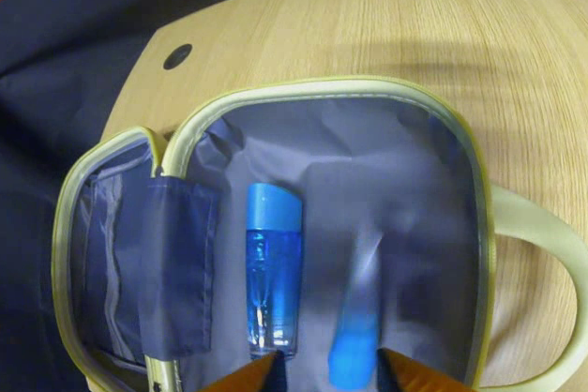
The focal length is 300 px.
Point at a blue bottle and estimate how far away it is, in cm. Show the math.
Position in the image: (273, 268)
Edge pixels: (246, 271), (301, 271)
Apparent size = 301 - 246 = 55 px
True size ~ 3.9 cm
Depth = focal length * true size / apparent size = 300 * 3.9 / 55 = 21.3 cm
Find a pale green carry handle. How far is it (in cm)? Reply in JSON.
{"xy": [565, 254], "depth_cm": 13.1}
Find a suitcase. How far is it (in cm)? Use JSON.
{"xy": [322, 85], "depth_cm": 17.0}
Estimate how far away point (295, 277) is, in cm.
21.4
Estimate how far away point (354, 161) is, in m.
0.215
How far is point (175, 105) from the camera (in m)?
0.328
